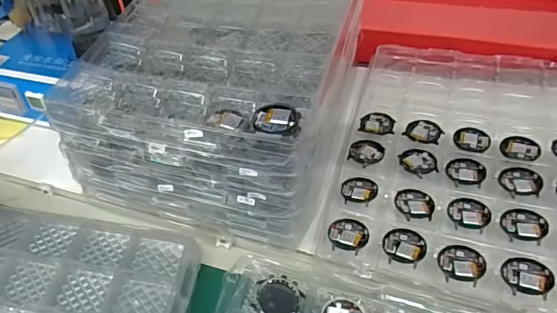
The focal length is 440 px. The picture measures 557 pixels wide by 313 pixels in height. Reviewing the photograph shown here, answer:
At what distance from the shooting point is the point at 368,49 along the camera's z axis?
2.680 feet

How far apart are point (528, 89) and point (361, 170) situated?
0.985ft

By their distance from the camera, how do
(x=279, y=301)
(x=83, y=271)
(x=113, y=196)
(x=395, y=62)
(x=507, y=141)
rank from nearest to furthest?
(x=279, y=301) → (x=83, y=271) → (x=113, y=196) → (x=507, y=141) → (x=395, y=62)

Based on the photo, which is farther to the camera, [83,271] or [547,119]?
[547,119]

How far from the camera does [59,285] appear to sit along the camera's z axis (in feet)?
1.59

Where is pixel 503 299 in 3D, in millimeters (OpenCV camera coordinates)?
(216, 141, 467)

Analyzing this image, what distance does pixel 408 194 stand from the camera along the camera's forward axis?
56.9cm

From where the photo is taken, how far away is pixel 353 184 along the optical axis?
0.57m

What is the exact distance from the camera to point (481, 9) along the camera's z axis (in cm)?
94.6

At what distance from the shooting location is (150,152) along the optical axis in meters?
0.47

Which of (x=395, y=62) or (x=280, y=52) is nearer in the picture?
(x=280, y=52)

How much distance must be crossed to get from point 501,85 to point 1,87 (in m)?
0.77

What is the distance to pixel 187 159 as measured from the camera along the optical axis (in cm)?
46.4

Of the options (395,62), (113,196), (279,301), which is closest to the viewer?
(279,301)

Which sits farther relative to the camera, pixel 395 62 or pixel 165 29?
pixel 395 62

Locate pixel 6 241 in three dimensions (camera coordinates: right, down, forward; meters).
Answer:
(-0.350, 0.110, 0.526)

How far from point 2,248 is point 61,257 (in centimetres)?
8.2

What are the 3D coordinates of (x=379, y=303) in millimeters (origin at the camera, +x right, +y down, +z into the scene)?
(100, 149, 465)

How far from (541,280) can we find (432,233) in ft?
0.35

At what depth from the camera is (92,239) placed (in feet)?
1.75

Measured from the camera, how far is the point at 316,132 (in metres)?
0.47

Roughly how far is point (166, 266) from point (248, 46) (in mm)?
290

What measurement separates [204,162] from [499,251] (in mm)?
331
